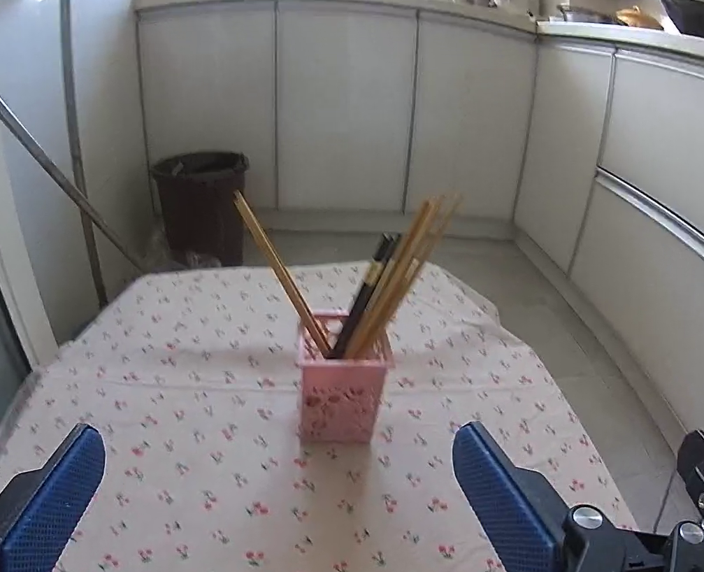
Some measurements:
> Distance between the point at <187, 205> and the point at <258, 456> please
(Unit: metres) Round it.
roughly 0.79 m
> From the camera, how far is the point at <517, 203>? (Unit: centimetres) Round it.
139 cm from the camera.
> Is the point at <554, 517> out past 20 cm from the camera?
no
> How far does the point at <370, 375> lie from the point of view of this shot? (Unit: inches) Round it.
Roughly 13 in.
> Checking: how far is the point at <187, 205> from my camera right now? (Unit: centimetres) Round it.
99 cm or so.
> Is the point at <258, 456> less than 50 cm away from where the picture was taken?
yes
